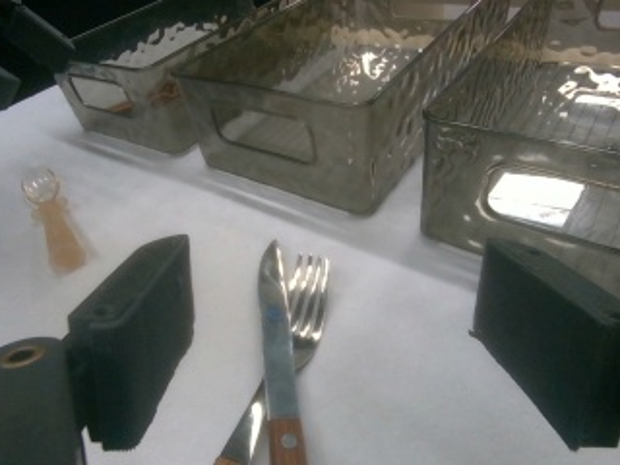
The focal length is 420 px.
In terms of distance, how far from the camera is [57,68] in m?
0.291

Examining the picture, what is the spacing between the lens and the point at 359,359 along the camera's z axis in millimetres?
197

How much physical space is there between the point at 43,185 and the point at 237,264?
0.211 m

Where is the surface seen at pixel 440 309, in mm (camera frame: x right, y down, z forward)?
(65, 38, 212)

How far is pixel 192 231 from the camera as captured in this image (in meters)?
0.278

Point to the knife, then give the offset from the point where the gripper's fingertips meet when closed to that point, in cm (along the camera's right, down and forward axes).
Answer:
(278, 340), offset (-2.0, 4.2, 8.6)

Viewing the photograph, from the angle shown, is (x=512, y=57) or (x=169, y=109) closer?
(x=512, y=57)

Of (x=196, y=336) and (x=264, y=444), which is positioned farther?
(x=196, y=336)

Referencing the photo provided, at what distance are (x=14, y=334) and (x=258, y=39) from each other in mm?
277

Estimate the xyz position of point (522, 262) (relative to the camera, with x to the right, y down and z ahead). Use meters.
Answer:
(0.042, 0.006, 0.085)

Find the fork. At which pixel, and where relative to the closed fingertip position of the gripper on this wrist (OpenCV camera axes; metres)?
(305, 291), offset (-0.008, 0.023, 0.115)

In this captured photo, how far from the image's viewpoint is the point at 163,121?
0.329m

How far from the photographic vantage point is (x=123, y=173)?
1.127 ft

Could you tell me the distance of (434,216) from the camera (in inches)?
9.10

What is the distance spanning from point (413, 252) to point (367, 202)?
0.140ft

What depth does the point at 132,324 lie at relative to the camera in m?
0.065

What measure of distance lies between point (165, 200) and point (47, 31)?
13.6 cm

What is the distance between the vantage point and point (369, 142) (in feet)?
0.765

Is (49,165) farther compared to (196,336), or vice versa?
(49,165)
